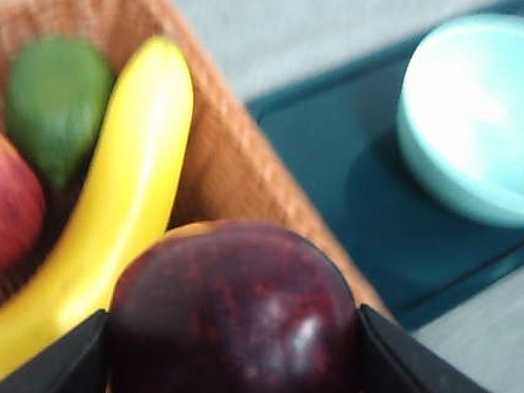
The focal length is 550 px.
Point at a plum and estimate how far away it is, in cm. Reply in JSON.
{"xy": [235, 381], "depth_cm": 9.4}
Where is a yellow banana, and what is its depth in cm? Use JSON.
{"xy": [122, 211], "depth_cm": 24.7}
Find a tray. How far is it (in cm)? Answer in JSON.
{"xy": [427, 259], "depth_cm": 30.6}
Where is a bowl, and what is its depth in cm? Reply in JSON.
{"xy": [506, 117], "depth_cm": 35.0}
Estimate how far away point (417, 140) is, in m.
0.284
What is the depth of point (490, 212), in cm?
29.4
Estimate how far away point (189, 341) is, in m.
0.098
